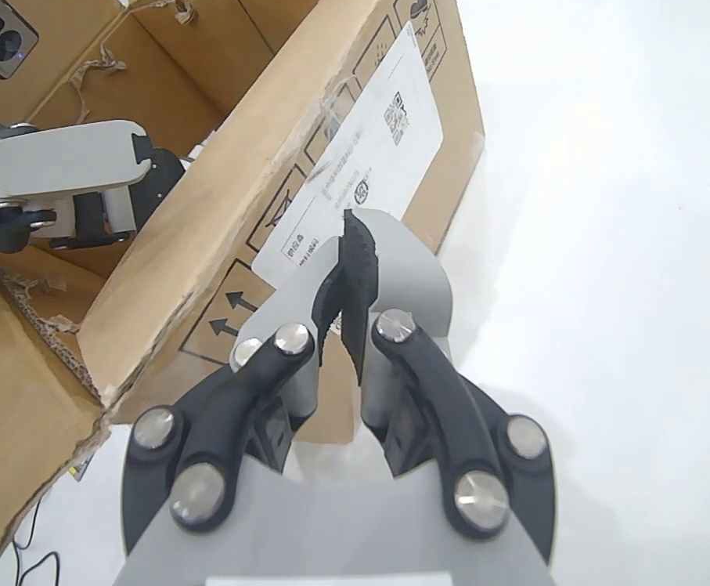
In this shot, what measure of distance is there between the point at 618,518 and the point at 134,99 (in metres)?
0.456

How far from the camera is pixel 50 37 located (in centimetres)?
25.1

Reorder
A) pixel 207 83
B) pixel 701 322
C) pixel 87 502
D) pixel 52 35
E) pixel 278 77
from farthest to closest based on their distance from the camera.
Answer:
1. pixel 87 502
2. pixel 207 83
3. pixel 52 35
4. pixel 701 322
5. pixel 278 77

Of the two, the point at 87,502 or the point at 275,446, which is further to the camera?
the point at 87,502

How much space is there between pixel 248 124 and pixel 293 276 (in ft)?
0.264

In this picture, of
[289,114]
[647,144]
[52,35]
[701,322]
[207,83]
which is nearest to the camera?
[289,114]

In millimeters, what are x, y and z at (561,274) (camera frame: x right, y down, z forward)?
(120, -10, 218)

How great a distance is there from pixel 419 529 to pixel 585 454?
169 millimetres

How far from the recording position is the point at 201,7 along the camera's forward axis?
0.251m

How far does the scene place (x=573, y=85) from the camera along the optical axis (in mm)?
255

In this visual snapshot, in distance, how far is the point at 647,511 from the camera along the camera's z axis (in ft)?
0.559

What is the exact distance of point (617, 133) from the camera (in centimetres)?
22.9

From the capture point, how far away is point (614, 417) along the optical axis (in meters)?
0.187

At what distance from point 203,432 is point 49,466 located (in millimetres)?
72

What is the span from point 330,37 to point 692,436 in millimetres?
238

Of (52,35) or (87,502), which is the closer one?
(52,35)

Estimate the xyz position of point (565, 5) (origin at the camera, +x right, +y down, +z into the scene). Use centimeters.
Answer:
(18.2, -24.6, 28.2)

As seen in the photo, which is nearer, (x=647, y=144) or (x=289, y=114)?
(x=289, y=114)

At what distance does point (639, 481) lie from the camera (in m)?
0.175

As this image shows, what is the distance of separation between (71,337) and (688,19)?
16.79 inches

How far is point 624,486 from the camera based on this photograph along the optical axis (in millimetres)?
177

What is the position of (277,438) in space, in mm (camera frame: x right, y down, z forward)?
(-17, 31, 85)

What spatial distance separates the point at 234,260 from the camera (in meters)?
0.121
